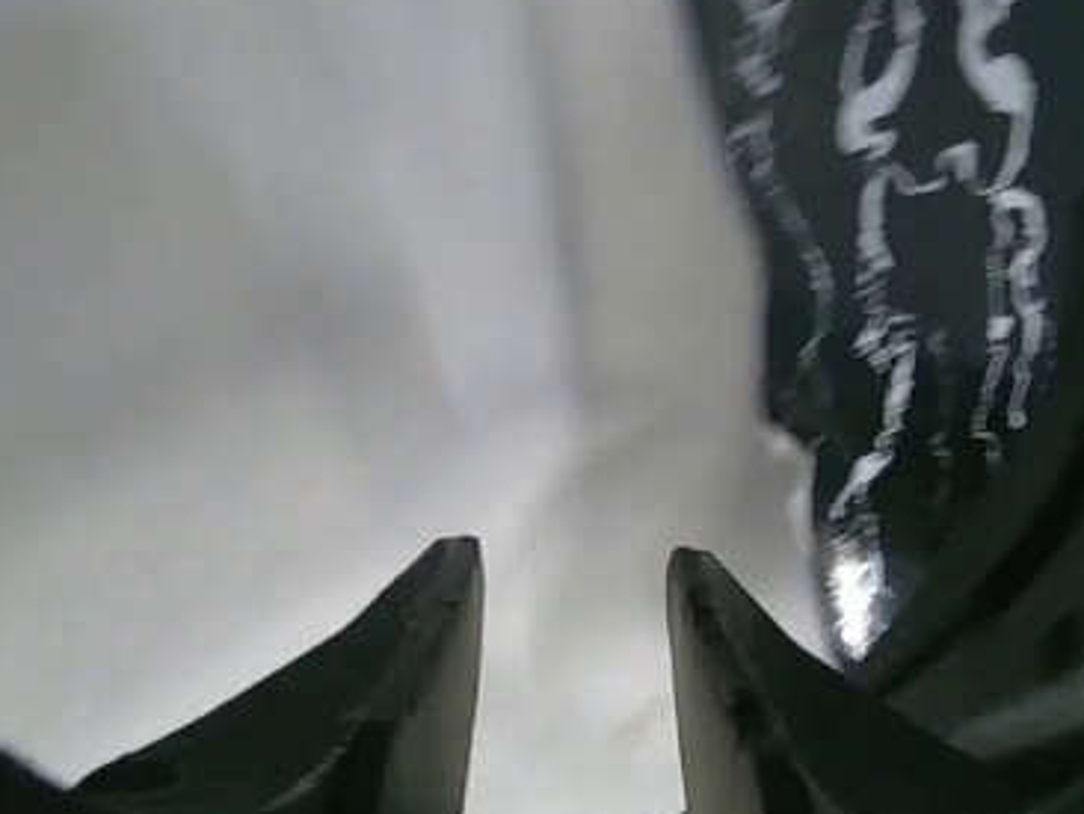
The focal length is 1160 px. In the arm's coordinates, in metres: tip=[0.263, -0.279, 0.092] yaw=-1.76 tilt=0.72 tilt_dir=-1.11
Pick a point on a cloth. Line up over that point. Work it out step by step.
Cloth: at (185, 187)
Spot straight below the gripper: (320, 363)
Offset right in the image ~ -0.020 m
Offset up in the image ~ 0.035 m
Image right, in the arm's axes = (cos(yaw), sin(yaw)) = (cos(-1.76), sin(-1.76)) = (-0.188, -0.982)
Image up, in the arm's axes = (-sin(yaw), cos(yaw)) = (0.982, -0.188)
Move = offset right * image right + offset up * image up = -0.020 * (-0.188, -0.982) + 0.035 * (0.982, -0.188) = (0.038, 0.013) m
Goal = tip + move = (0.263, -0.279) + (0.038, 0.013) = (0.301, -0.266) m
Length of the move = sqrt(0.038**2 + 0.013**2) = 0.040 m
Already lined up (within 0.02 m)? 0.040 >= 0.02, so no
